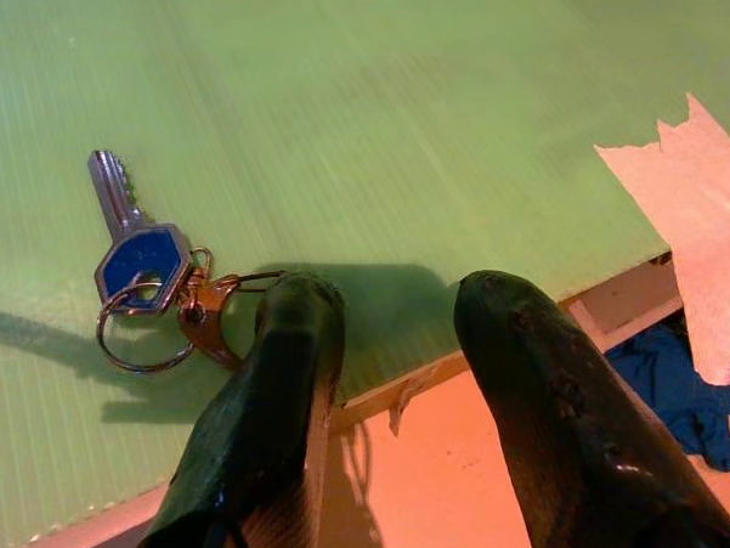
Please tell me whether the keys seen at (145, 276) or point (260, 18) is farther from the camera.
point (260, 18)
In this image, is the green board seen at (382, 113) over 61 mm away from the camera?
yes
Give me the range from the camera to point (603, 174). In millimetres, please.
141
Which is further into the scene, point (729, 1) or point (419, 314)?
point (729, 1)
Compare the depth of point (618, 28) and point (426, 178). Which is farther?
point (618, 28)
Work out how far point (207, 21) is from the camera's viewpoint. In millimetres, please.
157
